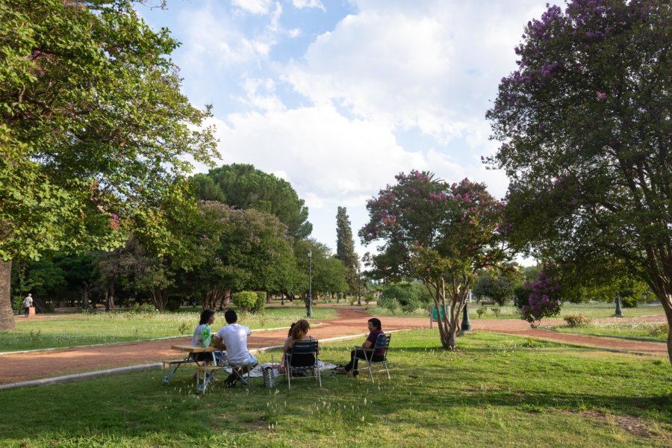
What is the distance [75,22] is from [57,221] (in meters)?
2.98

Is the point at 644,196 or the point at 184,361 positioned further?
the point at 184,361

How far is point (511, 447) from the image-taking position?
14.7ft

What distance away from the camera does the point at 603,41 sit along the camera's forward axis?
21.0ft

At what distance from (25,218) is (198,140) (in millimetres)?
4427

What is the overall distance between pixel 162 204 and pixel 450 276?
25.1ft

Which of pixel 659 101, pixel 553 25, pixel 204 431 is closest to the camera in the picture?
pixel 204 431

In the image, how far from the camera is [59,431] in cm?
477

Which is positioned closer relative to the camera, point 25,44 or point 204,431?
point 204,431

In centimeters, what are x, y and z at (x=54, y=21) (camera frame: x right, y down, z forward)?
(-393, -283, 623)

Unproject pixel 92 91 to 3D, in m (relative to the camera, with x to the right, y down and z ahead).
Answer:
(-3.85, -2.09, 7.04)

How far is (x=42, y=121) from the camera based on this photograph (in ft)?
22.1

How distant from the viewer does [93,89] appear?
7.04 metres

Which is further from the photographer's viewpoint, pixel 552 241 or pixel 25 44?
pixel 552 241

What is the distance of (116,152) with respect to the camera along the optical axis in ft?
25.8

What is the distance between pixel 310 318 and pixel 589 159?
2233 centimetres

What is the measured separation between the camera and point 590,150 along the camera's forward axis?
19.8 ft

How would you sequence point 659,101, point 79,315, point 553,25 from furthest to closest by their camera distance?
point 79,315, point 553,25, point 659,101

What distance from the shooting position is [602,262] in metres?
7.10

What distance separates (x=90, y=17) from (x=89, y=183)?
2707mm

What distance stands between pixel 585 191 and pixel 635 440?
10.7 feet

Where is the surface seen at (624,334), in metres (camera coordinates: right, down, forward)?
(10.46, 3.99, 16.17)

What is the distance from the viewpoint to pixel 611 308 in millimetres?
38625
